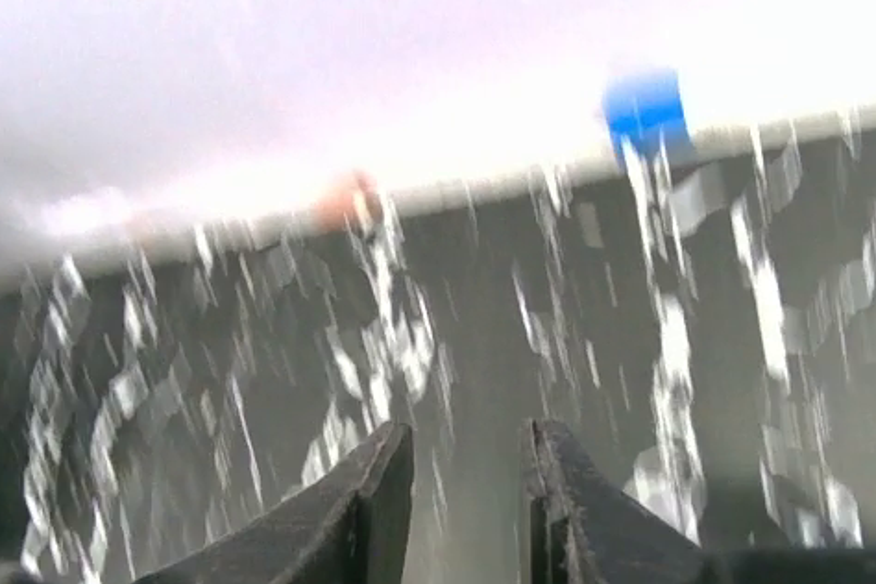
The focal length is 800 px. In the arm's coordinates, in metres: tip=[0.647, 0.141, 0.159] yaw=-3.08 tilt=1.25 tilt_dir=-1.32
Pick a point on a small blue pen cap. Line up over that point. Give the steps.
Small blue pen cap: at (645, 113)
Spot straight below the gripper: (674, 510)
Offset right in the picture ≈ 0.002 m
Offset up in the picture ≈ 0.146 m
Picture right, in the arm's axes = (cos(yaw), sin(yaw)) = (cos(-3.08), sin(-3.08)) = (-0.998, -0.062)
Picture up, in the arm's axes = (-sin(yaw), cos(yaw)) = (0.062, -0.998)
Move = offset right × picture right + offset up × picture up = 0.002 × (-0.998, -0.062) + 0.146 × (0.062, -0.998) = (0.007, -0.146) m
New position = tip + move = (0.647, 0.141) + (0.007, -0.146) = (0.654, -0.005) m
Length of the move = √(0.007² + (-0.146)²) = 0.146 m
Lined up already (within 0.02 m)? 0.146 ≥ 0.02, so no
